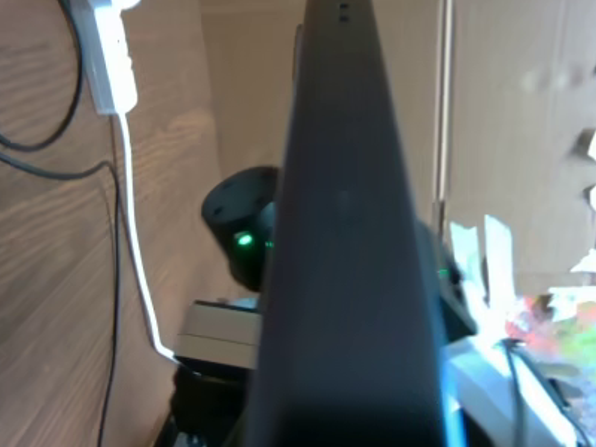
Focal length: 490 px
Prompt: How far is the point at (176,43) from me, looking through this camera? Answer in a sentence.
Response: Looking through the camera, the point at (176,43) is about 75.1 centimetres away.

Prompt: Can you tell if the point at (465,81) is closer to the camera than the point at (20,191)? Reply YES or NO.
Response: NO

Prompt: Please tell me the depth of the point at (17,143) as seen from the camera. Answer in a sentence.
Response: The distance between the camera and the point at (17,143) comes out to 38.4 centimetres.

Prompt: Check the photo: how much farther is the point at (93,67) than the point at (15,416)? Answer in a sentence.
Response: The point at (93,67) is more remote from the camera than the point at (15,416) by 11.2 centimetres.

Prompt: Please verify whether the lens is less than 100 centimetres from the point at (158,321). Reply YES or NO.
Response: YES

